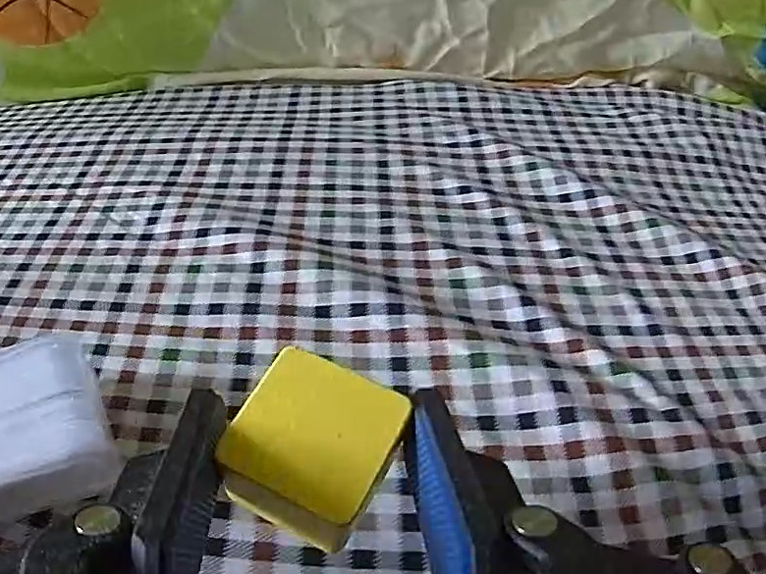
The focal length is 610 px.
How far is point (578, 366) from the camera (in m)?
0.20
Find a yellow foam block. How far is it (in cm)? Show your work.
Location: (305, 453)
Edge pixels: (242, 407), (378, 480)
Size in the image = sqrt((378 - 242)^2 + (480 - 407)^2) = 154 px
Actual size ≈ 2.8 cm
Distance = focal length * actual size / size in the image = 610 * 2.8 / 154 = 11.1 cm
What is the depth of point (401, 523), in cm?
15.7
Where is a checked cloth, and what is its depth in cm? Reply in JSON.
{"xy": [655, 302], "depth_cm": 22.7}
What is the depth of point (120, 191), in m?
0.31
